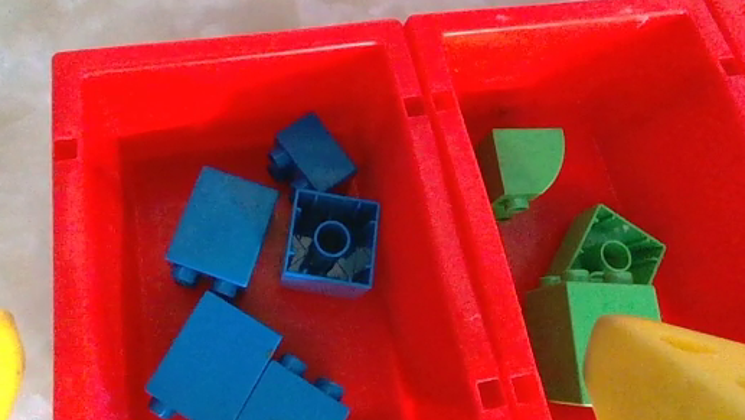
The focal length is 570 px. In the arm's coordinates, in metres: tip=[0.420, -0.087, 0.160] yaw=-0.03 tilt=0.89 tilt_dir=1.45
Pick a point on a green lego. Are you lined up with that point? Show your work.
Green lego: at (520, 159)
Spot straight below the gripper: (264, 368)
Offset right in the picture: about 0.103 m
Offset up in the picture: about 0.081 m
Picture right, in the arm's axes = (cos(yaw), sin(yaw)) = (cos(-0.03), sin(-0.03)) = (1.000, -0.030)
Picture up, in the arm's axes = (-sin(yaw), cos(yaw)) = (0.030, 1.000)
Move = offset right * picture right + offset up * picture up = 0.103 * (1.000, -0.030) + 0.081 * (0.030, 1.000) = (0.105, 0.078) m
New position = tip + move = (0.420, -0.087) + (0.105, 0.078) = (0.525, -0.009) m
Length of the move = sqrt(0.105^2 + 0.078^2) = 0.131 m
Lined up (within 0.02 m)? 0.131 >= 0.02, so no
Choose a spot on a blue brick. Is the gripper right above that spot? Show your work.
Blue brick: at (213, 364)
Spot straight below the gripper: (264, 368)
Offset right in the picture: about -0.017 m
Offset up in the picture: about 0.001 m
Picture right, in the arm's axes = (cos(yaw), sin(yaw)) = (cos(-0.03), sin(-0.03)) = (1.000, -0.030)
Picture up, in the arm's axes = (-sin(yaw), cos(yaw)) = (0.030, 1.000)
Move = offset right * picture right + offset up * picture up = -0.017 * (1.000, -0.030) + 0.001 * (0.030, 1.000) = (-0.017, 0.002) m
New position = tip + move = (0.420, -0.087) + (-0.017, 0.002) = (0.403, -0.085) m
Length of the move = sqrt((-0.017)^2 + 0.002^2) = 0.017 m
Lined up (within 0.02 m)? 0.017 < 0.02, so yes
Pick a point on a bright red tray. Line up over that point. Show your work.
Bright red tray: at (643, 80)
Spot straight below the gripper: (264, 368)
Offset right in the picture: about 0.155 m
Offset up in the picture: about 0.114 m
Picture right, in the arm's axes = (cos(yaw), sin(yaw)) = (cos(-0.03), sin(-0.03)) = (1.000, -0.030)
Picture up, in the arm's axes = (-sin(yaw), cos(yaw)) = (0.030, 1.000)
Move = offset right * picture right + offset up * picture up = 0.155 * (1.000, -0.030) + 0.114 * (0.030, 1.000) = (0.158, 0.109) m
New position = tip + move = (0.420, -0.087) + (0.158, 0.109) = (0.578, 0.022) m
Length of the move = sqrt(0.158^2 + 0.109^2) = 0.192 m
Lined up to begin with (within 0.02 m)? 0.192 >= 0.02, so no
